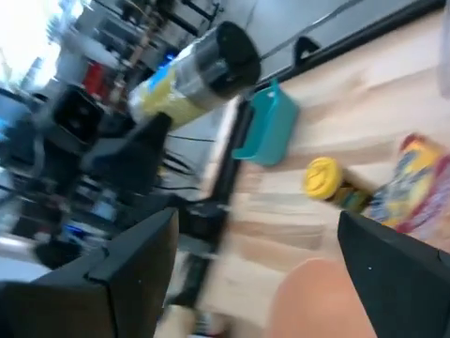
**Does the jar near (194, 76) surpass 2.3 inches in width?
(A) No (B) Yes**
A

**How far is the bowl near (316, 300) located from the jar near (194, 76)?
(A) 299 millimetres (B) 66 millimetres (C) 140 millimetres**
A

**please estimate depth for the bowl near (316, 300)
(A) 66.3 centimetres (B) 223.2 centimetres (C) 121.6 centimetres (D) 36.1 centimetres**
D

